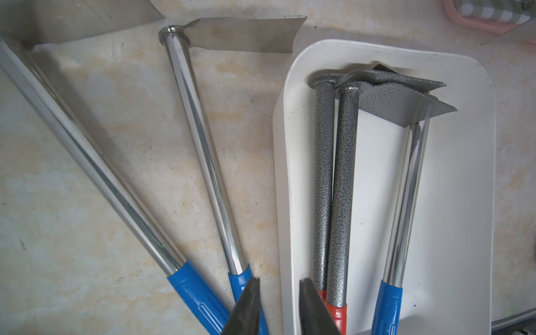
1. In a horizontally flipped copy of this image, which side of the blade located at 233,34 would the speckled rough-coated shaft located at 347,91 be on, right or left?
left
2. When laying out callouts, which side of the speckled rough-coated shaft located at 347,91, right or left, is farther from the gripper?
right
